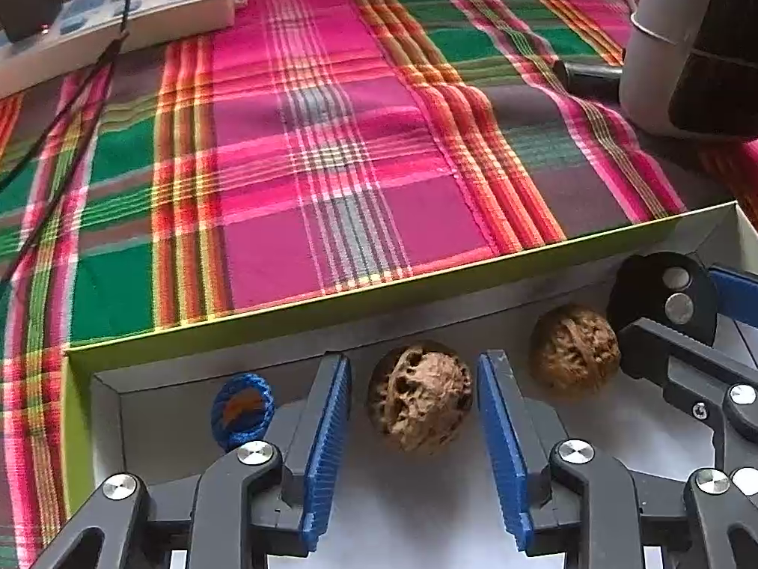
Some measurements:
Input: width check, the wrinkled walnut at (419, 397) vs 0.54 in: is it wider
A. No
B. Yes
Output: B
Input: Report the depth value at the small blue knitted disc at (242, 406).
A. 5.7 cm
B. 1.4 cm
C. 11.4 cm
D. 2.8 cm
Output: C
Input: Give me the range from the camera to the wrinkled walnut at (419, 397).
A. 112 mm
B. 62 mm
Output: A
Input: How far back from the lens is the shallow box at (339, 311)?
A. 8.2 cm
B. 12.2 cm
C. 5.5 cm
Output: B
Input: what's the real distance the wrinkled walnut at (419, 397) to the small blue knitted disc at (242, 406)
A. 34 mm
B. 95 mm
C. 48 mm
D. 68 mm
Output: C
